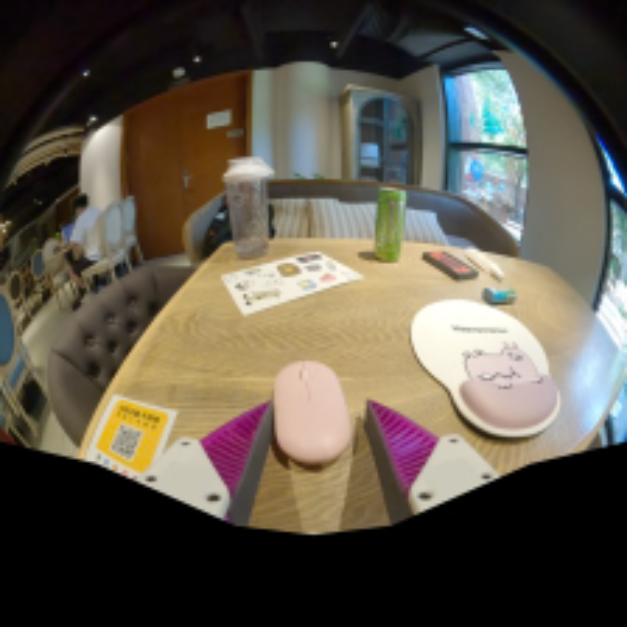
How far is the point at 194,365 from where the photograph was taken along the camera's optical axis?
0.808 ft

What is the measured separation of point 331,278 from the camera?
414 mm

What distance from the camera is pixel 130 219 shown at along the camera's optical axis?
2268mm

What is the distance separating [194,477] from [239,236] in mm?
472

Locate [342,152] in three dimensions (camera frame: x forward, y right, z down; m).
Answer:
(2.383, 0.334, -1.856)

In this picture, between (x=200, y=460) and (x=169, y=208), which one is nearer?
(x=200, y=460)

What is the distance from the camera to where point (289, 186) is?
4.727 ft

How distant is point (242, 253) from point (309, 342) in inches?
11.98

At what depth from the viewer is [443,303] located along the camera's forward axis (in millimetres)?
341

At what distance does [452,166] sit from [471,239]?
1.220 meters

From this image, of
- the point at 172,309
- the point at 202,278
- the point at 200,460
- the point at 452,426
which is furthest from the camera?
the point at 202,278

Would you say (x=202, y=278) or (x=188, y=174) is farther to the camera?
(x=188, y=174)

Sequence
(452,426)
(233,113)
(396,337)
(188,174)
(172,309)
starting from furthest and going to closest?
1. (188,174)
2. (233,113)
3. (172,309)
4. (396,337)
5. (452,426)

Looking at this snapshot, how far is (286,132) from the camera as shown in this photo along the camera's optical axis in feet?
7.482

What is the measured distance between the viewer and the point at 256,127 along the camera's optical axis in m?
2.209

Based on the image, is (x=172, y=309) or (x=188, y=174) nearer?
(x=172, y=309)

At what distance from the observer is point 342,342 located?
27.8cm

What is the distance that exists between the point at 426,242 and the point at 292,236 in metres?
0.706

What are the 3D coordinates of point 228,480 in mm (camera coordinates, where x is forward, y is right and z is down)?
(73, -33, 64)

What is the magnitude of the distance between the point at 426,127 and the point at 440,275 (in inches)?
106.12

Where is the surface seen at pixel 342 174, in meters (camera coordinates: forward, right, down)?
(2.536, 0.338, -1.616)

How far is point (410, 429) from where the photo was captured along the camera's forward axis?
0.111 m

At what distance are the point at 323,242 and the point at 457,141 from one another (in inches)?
92.84
